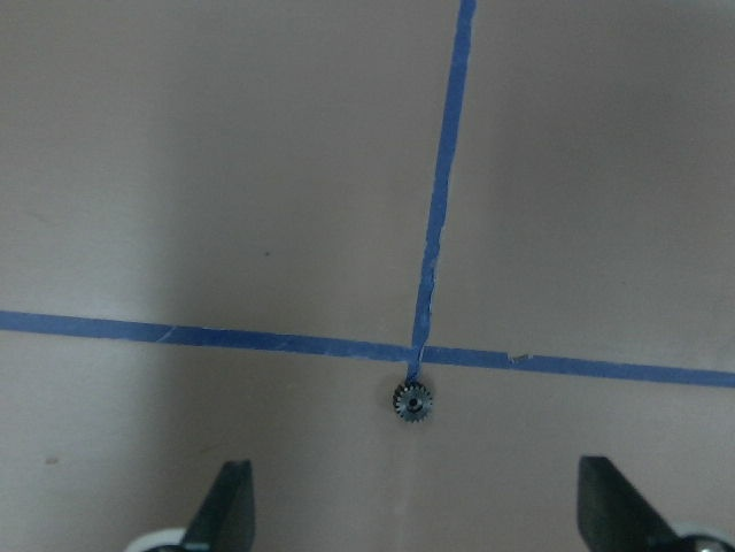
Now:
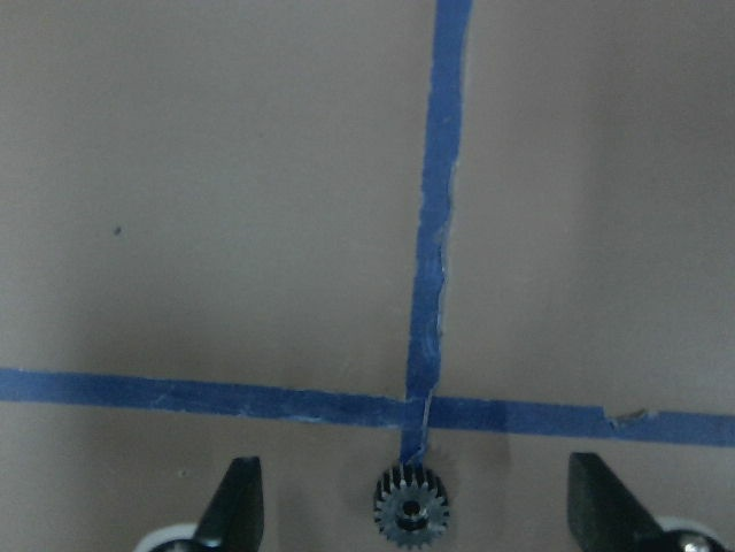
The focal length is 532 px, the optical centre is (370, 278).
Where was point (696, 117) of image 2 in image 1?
[554, 212]
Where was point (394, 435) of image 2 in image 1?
[404, 366]
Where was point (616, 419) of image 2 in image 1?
[513, 359]
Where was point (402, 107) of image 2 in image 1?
[418, 199]
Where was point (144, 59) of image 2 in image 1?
[288, 165]
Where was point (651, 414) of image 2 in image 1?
[530, 357]
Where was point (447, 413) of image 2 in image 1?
[431, 354]
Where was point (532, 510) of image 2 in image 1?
[471, 405]
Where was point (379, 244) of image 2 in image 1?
[402, 266]
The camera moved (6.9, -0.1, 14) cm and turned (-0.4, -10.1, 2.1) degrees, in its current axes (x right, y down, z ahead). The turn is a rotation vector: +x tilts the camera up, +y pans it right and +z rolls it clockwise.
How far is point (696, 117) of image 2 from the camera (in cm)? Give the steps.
In image 1: (554, 212)
Lens distortion: small
Without the rotation = (554, 212) rotated by (0.4, 10.1, -2.1) degrees = (664, 194)
Disparity in y = 194 − 117 = 77 px
Pixels from centre = 194 − 278 = -84 px
Depth = (focal length × move down − pixels from centre × move ahead) / disparity = (532 × (-0.1) − (-84) × 14) / 77 = (-53.2 − (-1176)) / 77 = 1122.8 / 77 = 14.6 cm
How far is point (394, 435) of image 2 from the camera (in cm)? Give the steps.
In image 1: (404, 366)
Lens distortion: small
Without the rotation = (404, 366) rotated by (0.4, 10.1, -2.1) degrees = (503, 361)
Disparity in x = 503 − 394 = 109 px
Pixels from centre = 503 − 370 = 133 px
Depth = (focal length × move right − pixels from centre × move ahead) / disparity = (532 × 6.9 − 133 × 14) / 109 = (3670.8 − 1862) / 109 = 1808.8 / 109 = 16.6 cm
